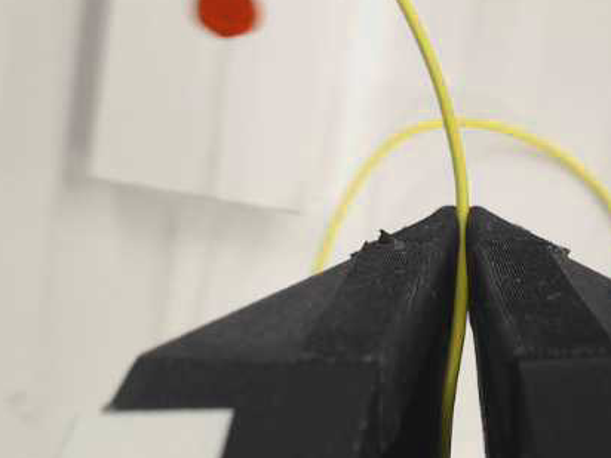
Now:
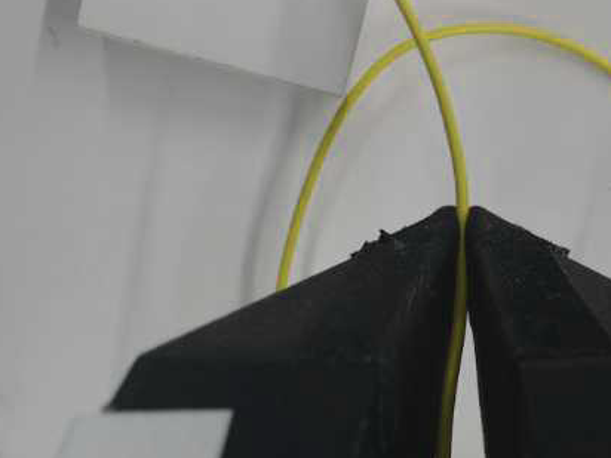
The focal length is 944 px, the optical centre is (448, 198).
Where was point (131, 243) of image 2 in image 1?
[145, 347]
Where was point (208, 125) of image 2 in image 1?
[200, 244]
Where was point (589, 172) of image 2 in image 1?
hidden
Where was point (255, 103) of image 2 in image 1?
[237, 223]
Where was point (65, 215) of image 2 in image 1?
[90, 329]
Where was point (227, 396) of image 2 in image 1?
on the gripper
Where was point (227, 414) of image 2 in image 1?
on the gripper
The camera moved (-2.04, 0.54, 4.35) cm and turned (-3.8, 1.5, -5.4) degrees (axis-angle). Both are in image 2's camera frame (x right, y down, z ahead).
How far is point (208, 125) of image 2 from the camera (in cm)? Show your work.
Match in image 1: (200, 244)
Lens distortion: small
With the camera's turn undone = (200, 244) rotated by (3.8, -1.5, 5.4) degrees = (173, 157)
Parallax in x = 173 - 208 = -35 px
Pixels from centre = 173 - 448 = -275 px
Depth = (focal length * move right - pixels from centre * move ahead) / parallax = (944 * (-2.04) - (-275) * 4.35) / (-35) = (-1925.76 - (-1196.25)) / (-35) = -729.51 / (-35) = 20.8 cm
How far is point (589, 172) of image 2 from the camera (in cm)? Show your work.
Match in image 1: hidden, so can't triangulate
Estimated depth ≈ 21.6 cm
